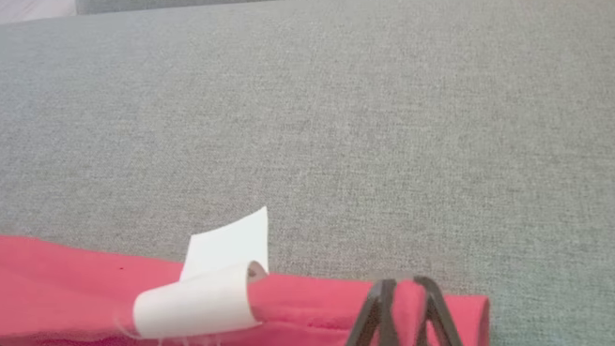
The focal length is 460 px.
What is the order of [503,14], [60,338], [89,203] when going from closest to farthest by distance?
1. [60,338]
2. [89,203]
3. [503,14]

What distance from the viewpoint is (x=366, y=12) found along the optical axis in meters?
0.348

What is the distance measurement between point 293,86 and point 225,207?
0.092m

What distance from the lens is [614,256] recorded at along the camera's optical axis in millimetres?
157

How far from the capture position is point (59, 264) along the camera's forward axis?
0.190 metres

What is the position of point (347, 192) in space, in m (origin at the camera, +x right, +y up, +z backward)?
(0.018, -0.009, -0.208)

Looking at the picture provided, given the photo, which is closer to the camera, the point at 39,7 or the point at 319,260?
the point at 319,260

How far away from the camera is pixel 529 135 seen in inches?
8.34

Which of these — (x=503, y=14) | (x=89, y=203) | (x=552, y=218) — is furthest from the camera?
(x=503, y=14)

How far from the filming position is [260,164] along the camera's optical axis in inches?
9.16

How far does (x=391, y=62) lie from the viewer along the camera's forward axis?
0.914ft

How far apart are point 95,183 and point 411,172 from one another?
15.4 centimetres

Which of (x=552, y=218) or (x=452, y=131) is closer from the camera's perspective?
(x=552, y=218)

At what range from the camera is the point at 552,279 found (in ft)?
0.513

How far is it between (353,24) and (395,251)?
0.199 metres

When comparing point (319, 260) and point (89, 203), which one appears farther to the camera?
point (89, 203)

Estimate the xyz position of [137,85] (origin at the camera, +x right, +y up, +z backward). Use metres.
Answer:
(-0.099, 0.050, -0.311)

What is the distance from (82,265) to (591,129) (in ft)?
0.745

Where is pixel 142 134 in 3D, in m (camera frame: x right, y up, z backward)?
(-0.085, 0.018, -0.270)

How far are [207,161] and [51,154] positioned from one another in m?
0.091

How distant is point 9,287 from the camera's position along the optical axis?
0.583 ft

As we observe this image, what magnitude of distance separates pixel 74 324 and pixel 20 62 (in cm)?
28.9

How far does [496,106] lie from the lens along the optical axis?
0.232 meters
